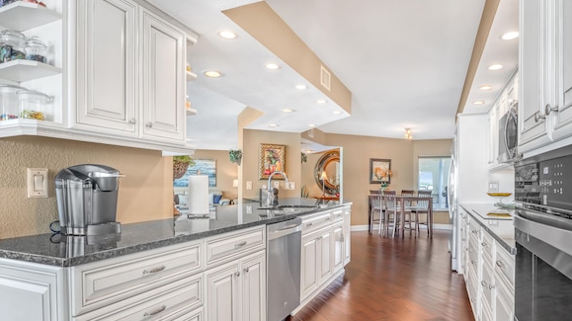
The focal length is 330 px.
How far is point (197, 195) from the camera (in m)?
2.361
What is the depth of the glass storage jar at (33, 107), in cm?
143.2
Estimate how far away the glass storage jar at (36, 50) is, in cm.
142.8
